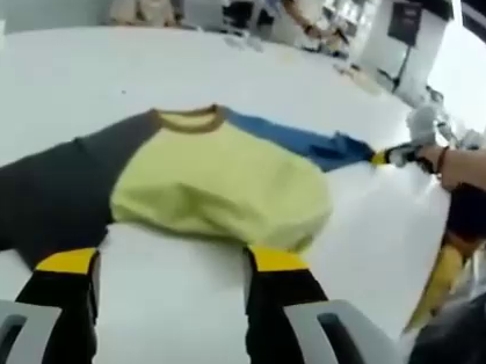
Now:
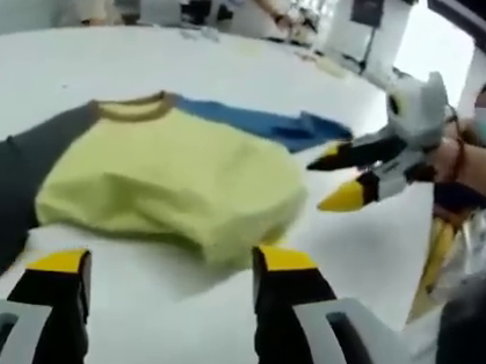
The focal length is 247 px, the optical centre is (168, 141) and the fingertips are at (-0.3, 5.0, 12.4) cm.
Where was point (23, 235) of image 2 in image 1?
[102, 230]
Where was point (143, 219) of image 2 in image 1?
[206, 223]
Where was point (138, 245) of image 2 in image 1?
[200, 244]
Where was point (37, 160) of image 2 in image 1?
[107, 163]
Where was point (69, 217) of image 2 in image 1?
[141, 217]
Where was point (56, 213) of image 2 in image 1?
[129, 213]
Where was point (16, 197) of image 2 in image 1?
[91, 196]
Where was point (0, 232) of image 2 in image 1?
[77, 226]
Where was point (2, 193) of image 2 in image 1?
[76, 191]
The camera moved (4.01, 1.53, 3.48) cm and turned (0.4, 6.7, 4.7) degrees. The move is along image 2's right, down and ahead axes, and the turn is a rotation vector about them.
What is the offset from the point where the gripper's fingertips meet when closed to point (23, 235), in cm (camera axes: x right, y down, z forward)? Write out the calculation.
Same point in image 1: (102, 230)
Lens distortion: too large to triangulate
Estimated depth: about 19.4 cm
Right of the camera: about -13.9 cm
Down from the camera: about 9.0 cm
From the fingertips = (right, down, depth) - fingertips = (-13.9, 9.0, 19.4) - (-0.3, 5.0, 12.4) = (-13.6, 4.0, 7.0) cm
Between the fingers? no
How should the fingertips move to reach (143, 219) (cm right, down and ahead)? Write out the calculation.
Same point in image 1: (206, 223)
Lens distortion: too large to triangulate
Estimated depth: about 22.8 cm
Right of the camera: about -2.5 cm
Down from the camera: about 7.5 cm
From the fingertips = (right, down, depth) - fingertips = (-2.5, 7.5, 22.8) - (-0.3, 5.0, 12.4) = (-2.2, 2.5, 10.4) cm
Between the fingers? no
